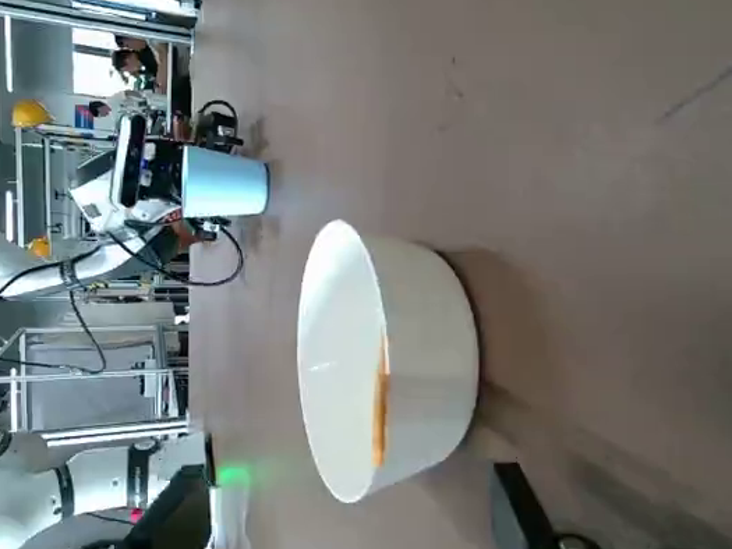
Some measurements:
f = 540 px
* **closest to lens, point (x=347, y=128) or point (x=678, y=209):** point (x=678, y=209)
